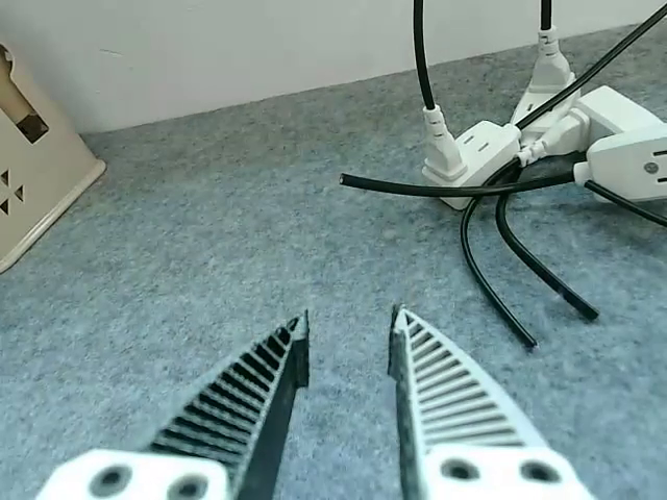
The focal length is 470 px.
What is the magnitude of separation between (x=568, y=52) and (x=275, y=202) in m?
0.235

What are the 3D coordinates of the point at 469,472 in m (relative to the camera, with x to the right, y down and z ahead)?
(0.021, 0.035, 0.075)

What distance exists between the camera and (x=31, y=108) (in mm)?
383

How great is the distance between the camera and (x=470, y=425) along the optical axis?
0.287 ft

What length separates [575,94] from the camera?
0.264m

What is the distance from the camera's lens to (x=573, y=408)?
0.548 ft

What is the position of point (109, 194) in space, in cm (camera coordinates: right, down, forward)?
(-19.4, -5.0, 40.8)

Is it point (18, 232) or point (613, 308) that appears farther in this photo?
point (18, 232)

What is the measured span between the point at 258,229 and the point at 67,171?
0.221m

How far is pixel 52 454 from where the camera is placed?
226 millimetres

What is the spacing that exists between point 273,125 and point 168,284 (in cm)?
18.0

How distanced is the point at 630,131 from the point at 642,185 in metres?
0.025

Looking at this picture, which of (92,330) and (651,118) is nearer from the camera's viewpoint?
(651,118)

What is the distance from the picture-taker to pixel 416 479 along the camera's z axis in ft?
0.248

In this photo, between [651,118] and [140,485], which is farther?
[651,118]

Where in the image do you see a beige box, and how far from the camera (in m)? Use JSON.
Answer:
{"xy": [31, 166], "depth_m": 0.383}

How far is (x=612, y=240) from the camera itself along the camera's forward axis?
21.2 cm

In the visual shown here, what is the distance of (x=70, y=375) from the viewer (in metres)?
0.261
